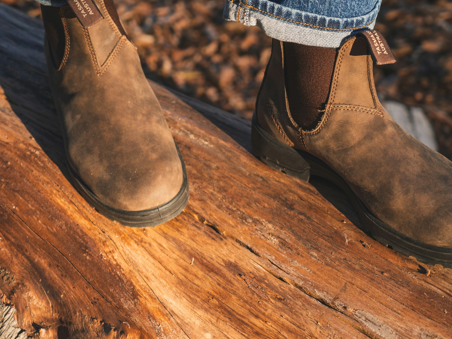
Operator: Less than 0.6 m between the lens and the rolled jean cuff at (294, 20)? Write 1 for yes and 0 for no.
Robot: 1
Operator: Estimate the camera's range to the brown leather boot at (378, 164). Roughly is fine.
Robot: roughly 0.52 m
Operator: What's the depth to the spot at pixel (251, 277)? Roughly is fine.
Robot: roughly 0.51 m
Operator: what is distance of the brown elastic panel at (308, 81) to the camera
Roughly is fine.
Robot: roughly 0.53 m
